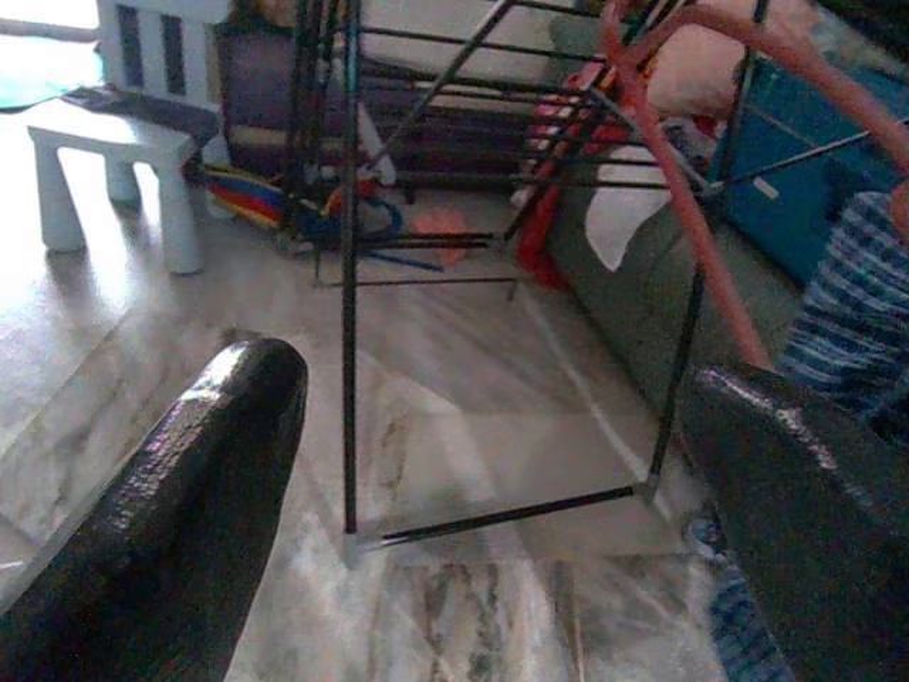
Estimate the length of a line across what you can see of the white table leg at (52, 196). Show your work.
Real span ≈ 19.9 cm
Opposite edges: (40, 146), (66, 250)
Apparent span = √((66 - 40)² + (250 - 146)²) = 107 px
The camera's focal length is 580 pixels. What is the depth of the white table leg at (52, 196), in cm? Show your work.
Distance from the camera = focal length × real span / apparent span = 580 × 19.9 / 107 = 107.9 cm
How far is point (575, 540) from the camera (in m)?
0.94
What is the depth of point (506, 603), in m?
0.84
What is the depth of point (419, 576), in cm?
83.9
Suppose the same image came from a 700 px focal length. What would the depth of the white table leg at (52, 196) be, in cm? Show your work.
Distance from the camera = focal length × real span / apparent span = 700 × 19.9 / 107 = 130.2 cm
